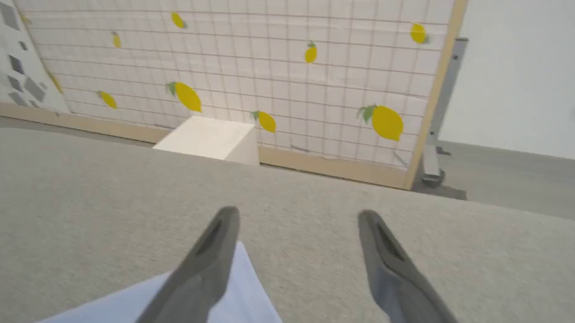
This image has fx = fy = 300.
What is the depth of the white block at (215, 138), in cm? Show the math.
True size ~ 26.1 cm
Opposite edges: (171, 132), (257, 145)
Apparent size = sqrt((257 - 171)**2 + (145 - 132)**2) = 87 px
Distance from the camera = focal length * true size / apparent size = 300 * 26.1 / 87 = 90.0 cm
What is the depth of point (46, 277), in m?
0.241
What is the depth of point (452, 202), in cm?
32.1
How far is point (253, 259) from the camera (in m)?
0.254
